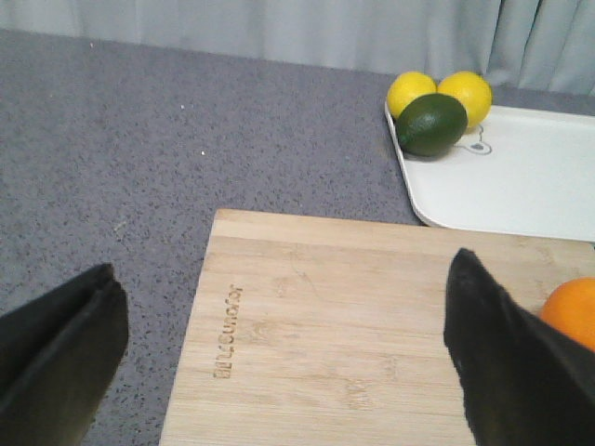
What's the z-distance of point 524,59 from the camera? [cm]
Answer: That's 69.2 centimeters.
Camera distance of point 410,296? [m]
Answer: 0.332 meters from the camera.
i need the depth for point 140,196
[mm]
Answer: I'd say 411 millimeters.
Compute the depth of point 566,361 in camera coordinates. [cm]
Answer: The camera is 6.8 centimeters from point 566,361.
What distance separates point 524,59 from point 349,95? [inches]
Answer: Best guess: 11.3 inches.
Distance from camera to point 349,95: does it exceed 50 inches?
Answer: No
